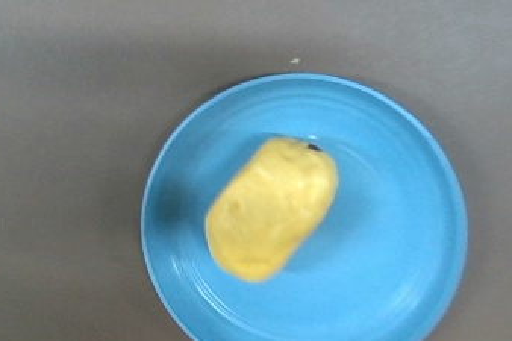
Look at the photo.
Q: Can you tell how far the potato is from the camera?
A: roughly 33.7 cm
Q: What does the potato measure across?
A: roughly 5.5 cm
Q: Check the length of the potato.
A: roughly 9.0 cm
